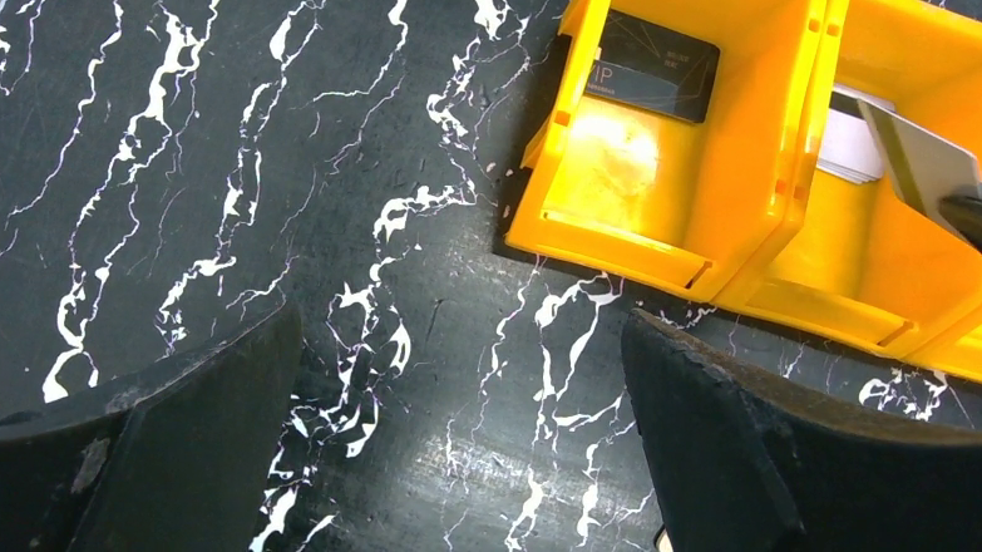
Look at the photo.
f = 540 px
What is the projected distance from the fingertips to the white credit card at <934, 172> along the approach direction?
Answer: 8.9cm or so.
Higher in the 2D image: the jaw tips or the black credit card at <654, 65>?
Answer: The black credit card at <654, 65> is higher in the 2D image.
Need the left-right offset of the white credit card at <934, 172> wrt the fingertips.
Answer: Around 19.9cm to the right.
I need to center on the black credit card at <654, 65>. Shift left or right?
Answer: Right, no doubt.
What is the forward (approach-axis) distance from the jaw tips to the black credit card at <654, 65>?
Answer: Approximately 22.4cm.
